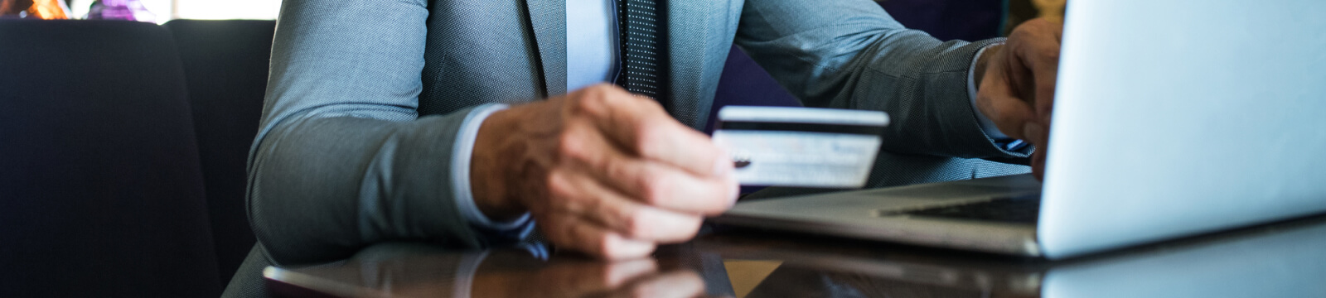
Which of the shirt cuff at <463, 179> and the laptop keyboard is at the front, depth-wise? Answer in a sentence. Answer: Checking the shirt cuff at <463, 179> against the laptop keyboard, the one with less depth is the shirt cuff.
